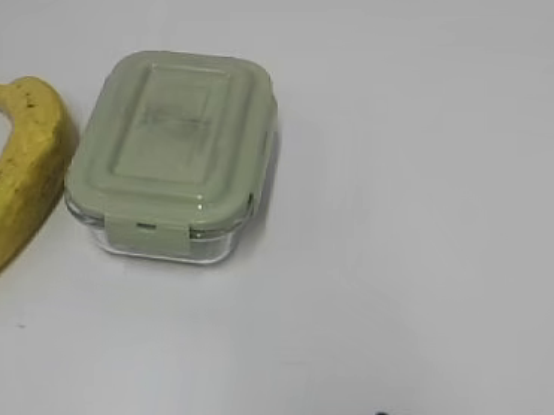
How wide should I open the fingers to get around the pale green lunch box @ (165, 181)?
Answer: about 105 mm
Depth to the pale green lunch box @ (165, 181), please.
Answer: about 392 mm
